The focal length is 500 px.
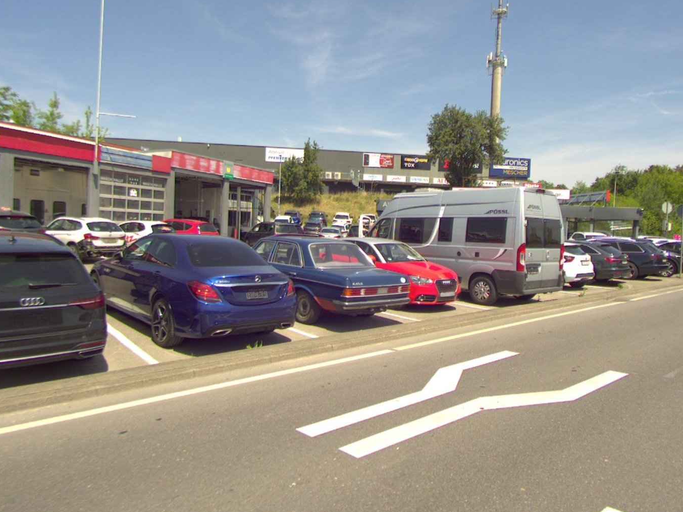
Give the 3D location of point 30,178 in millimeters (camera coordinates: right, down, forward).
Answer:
(-15744, -3775, 24648)

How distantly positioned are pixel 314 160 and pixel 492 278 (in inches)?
2328

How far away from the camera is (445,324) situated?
8455 mm

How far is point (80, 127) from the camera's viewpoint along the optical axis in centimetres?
4053

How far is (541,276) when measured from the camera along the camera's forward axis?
38.1 feet

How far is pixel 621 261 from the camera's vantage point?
56.3 feet

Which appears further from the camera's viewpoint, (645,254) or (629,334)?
(645,254)

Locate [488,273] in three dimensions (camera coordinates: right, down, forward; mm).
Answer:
(3462, 391, 11975)

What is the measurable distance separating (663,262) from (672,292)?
4247 millimetres

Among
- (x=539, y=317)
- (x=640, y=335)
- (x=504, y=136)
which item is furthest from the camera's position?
(x=504, y=136)

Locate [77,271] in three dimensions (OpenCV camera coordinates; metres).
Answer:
(-2.82, 0.15, 5.26)

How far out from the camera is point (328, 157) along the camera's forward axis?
7885 cm

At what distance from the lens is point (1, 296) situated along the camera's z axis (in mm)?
4518

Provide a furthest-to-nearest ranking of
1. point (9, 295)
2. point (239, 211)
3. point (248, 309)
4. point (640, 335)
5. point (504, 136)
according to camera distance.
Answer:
point (504, 136), point (239, 211), point (640, 335), point (248, 309), point (9, 295)

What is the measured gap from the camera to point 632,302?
12.6 meters

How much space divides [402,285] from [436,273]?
78.7 inches

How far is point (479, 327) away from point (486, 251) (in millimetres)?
3402

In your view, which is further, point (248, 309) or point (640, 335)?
point (640, 335)

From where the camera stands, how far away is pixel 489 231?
38.6ft

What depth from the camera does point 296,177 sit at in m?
66.7

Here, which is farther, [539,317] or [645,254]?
[645,254]

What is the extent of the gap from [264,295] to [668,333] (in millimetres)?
6530

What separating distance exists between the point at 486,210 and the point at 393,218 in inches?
111
